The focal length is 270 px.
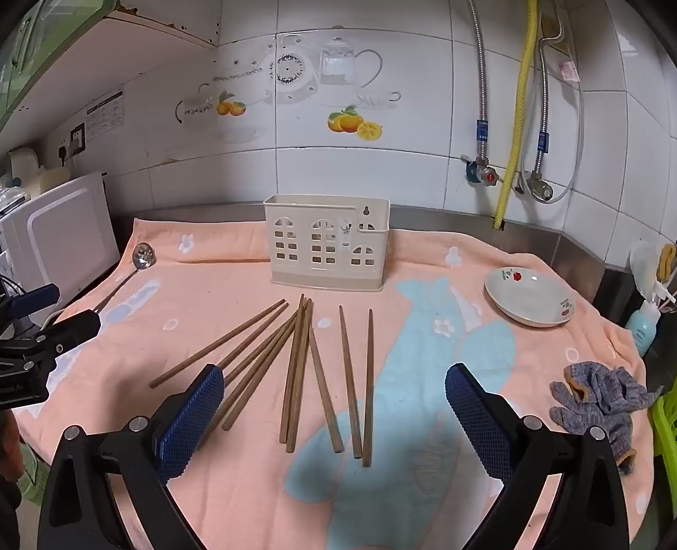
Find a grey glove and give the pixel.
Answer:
[599,400]

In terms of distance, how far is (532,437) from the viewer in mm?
53

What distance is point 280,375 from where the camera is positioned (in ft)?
0.94

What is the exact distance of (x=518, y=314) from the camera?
362mm

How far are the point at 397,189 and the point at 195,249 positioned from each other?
431 mm

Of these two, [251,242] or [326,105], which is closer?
[326,105]

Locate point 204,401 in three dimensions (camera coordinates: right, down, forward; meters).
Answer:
(-0.048, 0.045, 0.081)

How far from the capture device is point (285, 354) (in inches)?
12.50

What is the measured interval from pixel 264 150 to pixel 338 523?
1.848 feet

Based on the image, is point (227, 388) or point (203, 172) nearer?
point (227, 388)

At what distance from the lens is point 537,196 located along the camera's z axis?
406 millimetres

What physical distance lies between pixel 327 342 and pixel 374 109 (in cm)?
40.3

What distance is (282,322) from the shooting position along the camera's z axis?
373 mm

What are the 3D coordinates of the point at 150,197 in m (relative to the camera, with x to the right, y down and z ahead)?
(-0.454, -0.196, 0.530)

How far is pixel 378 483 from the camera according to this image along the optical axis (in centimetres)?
18.0

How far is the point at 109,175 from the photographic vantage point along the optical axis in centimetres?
49.8

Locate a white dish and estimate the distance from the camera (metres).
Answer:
(528, 296), 0.420 metres

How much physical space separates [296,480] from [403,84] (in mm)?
582
